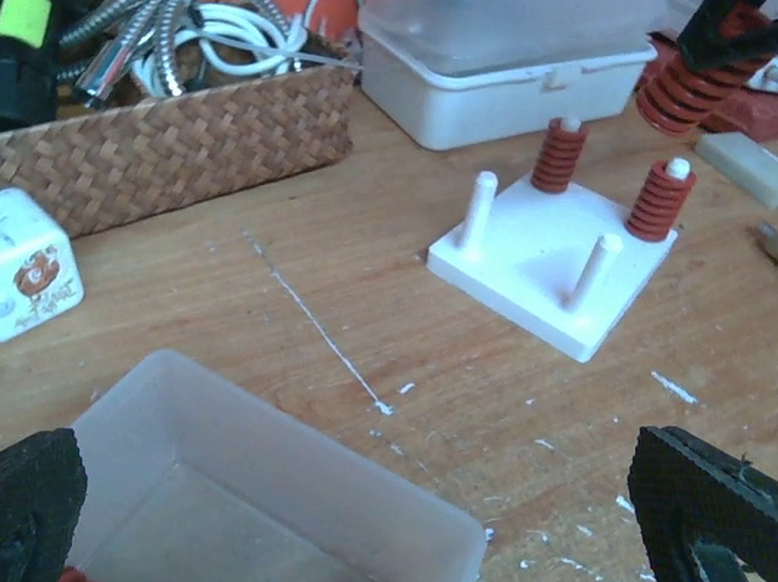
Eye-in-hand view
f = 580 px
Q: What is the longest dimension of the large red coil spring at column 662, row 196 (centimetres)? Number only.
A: 5.0
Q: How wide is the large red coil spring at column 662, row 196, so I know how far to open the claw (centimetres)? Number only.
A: 2.9
